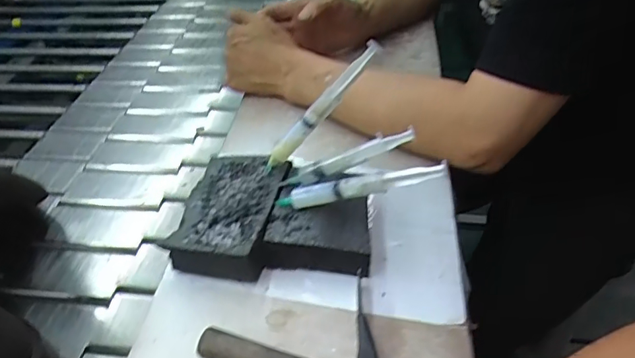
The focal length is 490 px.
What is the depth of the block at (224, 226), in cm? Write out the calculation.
Opposite edges: (238, 155), (206, 275)
Actual span: about 11.2 cm
Span in pixels = sqrt((238 - 206)^2 + (275 - 155)^2) = 124 px
Depth = focal length * actual span / span in pixels = 490 * 11.2 / 124 = 44.3 cm
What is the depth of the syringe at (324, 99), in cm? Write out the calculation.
Opposite edges: (379, 44), (265, 171)
Actual span: about 15.0 cm
Span in pixels = sqrt((379 - 265)^2 + (171 - 44)^2) = 171 px
Depth = focal length * actual span / span in pixels = 490 * 15.0 / 171 = 43.0 cm
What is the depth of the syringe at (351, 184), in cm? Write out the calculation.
Opposite edges: (275, 203), (447, 167)
Actual span: about 14.5 cm
Span in pixels = sqrt((447 - 275)^2 + (203 - 167)^2) = 176 px
Depth = focal length * actual span / span in pixels = 490 * 14.5 / 176 = 40.4 cm
